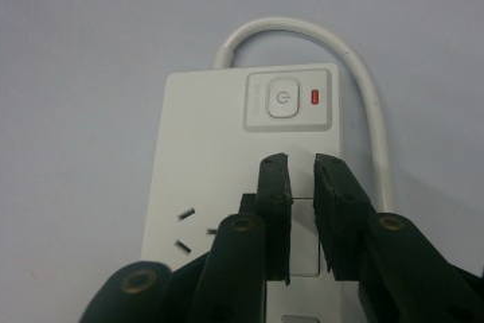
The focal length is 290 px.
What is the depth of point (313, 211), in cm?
9.4
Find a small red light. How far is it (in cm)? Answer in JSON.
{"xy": [313, 90], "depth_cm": 12.8}
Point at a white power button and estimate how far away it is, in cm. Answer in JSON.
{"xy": [284, 86], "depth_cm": 13.1}
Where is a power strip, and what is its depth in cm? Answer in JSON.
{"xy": [242, 115], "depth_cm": 13.1}
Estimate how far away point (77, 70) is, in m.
0.191
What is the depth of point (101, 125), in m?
0.175
